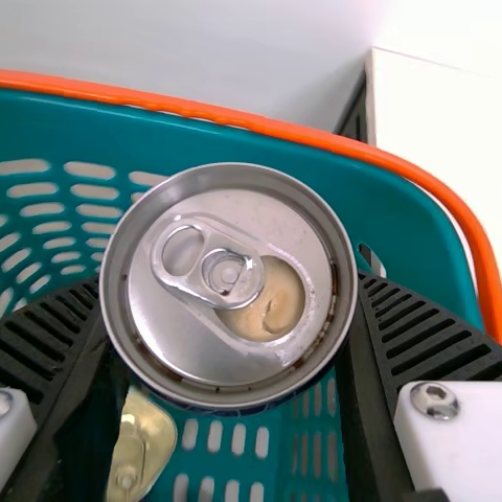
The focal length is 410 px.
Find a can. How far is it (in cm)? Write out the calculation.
Location: (228, 279)
Endpoints: (122, 358), (336, 216)
Size in the image = √((336 - 122)² + (358 - 216)²) = 257 px
Real size ≈ 6.2 cm
Depth = focal length · real size / size in the image = 410 · 6.2 / 257 = 9.9 cm
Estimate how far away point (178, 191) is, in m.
0.109
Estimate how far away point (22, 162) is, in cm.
21.3
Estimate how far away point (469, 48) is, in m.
0.305
